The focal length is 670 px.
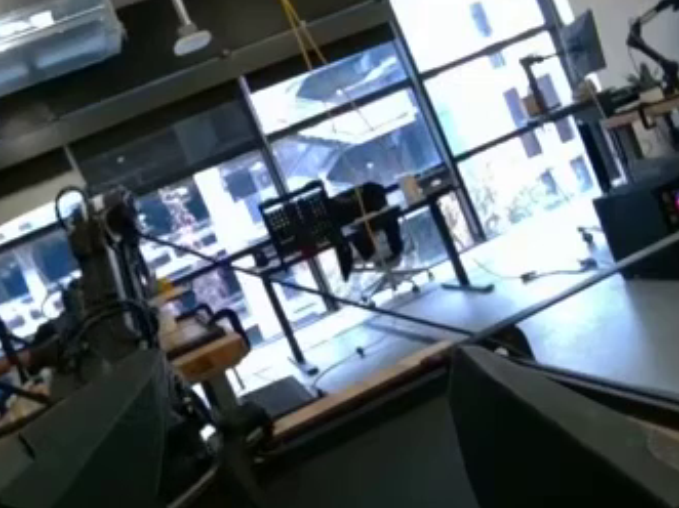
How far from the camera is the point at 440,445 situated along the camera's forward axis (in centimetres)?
66.8

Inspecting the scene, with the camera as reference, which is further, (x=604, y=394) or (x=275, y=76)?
(x=275, y=76)

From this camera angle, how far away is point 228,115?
187.67 inches

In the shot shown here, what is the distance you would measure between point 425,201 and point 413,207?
0.331 feet

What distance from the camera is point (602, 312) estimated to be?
3.70 metres

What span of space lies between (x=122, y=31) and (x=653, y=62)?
339.9 cm

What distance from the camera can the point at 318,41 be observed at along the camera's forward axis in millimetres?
4913

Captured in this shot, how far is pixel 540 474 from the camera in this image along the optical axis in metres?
0.08

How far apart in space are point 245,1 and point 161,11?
61.2 centimetres

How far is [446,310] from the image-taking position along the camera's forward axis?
14.965 feet

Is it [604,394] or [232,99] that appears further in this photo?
[232,99]

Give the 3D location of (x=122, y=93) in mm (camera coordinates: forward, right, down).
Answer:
(4586, -1538, -1136)

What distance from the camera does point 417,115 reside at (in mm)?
5047

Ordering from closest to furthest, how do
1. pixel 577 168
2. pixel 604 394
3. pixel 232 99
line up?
pixel 604 394
pixel 232 99
pixel 577 168

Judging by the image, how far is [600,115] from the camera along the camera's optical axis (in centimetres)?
460.3

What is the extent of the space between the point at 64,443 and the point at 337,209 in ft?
15.66

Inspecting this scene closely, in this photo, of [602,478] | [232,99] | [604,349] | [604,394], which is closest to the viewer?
[602,478]

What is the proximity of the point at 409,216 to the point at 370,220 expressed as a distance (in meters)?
0.32

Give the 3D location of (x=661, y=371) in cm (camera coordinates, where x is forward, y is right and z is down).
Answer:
(275.8, 125.5, 46.7)

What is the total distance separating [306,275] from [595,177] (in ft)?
6.62

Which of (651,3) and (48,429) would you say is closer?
(48,429)

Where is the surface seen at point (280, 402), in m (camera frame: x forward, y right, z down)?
(2.799, -0.258, 0.630)

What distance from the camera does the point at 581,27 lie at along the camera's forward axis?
475.6cm
